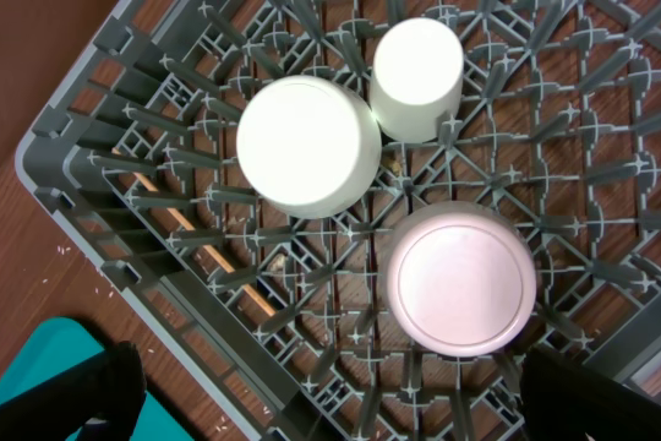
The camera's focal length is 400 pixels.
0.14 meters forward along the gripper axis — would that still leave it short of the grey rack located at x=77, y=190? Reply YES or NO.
YES.

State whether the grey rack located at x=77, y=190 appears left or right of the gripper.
Left.

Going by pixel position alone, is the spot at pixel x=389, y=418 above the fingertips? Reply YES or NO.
NO.

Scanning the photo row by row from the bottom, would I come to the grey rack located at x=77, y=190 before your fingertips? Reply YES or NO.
NO.

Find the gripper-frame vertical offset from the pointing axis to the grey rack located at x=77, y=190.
Down by 0.063 meters.

